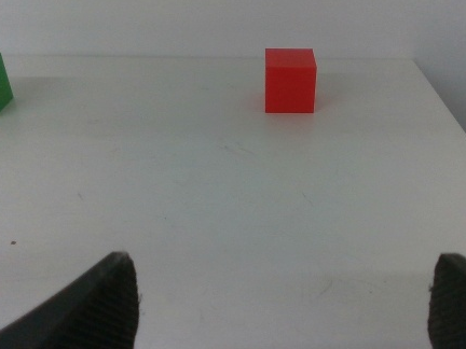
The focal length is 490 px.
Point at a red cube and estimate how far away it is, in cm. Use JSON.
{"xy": [291, 80], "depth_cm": 47.4}
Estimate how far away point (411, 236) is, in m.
0.340
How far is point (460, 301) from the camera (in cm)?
10.4
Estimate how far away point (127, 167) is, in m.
0.412
